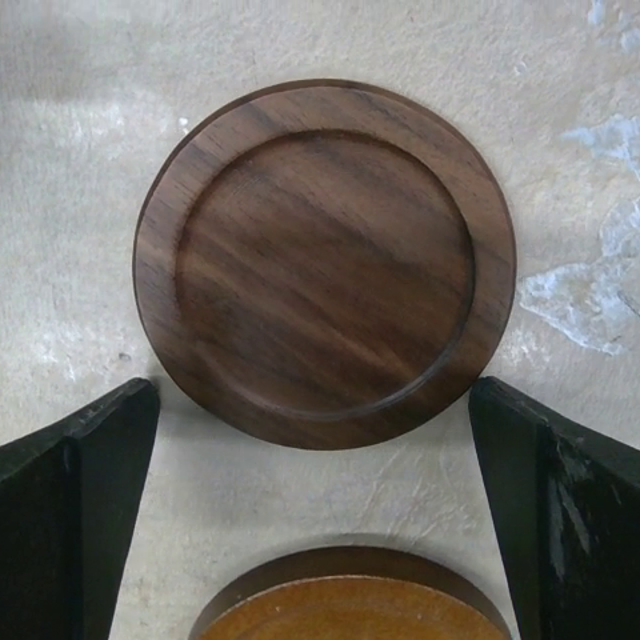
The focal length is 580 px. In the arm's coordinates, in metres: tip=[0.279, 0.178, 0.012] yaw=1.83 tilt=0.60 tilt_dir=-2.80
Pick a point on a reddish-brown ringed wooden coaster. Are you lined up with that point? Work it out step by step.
Reddish-brown ringed wooden coaster: pixel (326, 247)
Where the gripper would land if it went straight down: (312, 388)
Gap right in the picture ≈ 0.004 m
Gap up in the picture ≈ 0.037 m
Picture right, in the arm's axes = (cos(yaw), sin(yaw)) = (cos(1.83), sin(1.83)) = (-0.256, 0.967)
Picture up, in the arm's axes = (-sin(yaw), cos(yaw)) = (-0.967, -0.256)
Move = gap right · picture right + gap up · picture up = 0.004 · (-0.256, 0.967) + 0.037 · (-0.967, -0.256) = (-0.037, -0.006) m
Goal = tip + move = (0.279, 0.178) + (-0.037, -0.006) = (0.242, 0.172) m
Distance to move = √((-0.037)² + (-0.006)²) = 0.037 m
Lined up (within 0.02 m)? 0.037 ≥ 0.02, so no
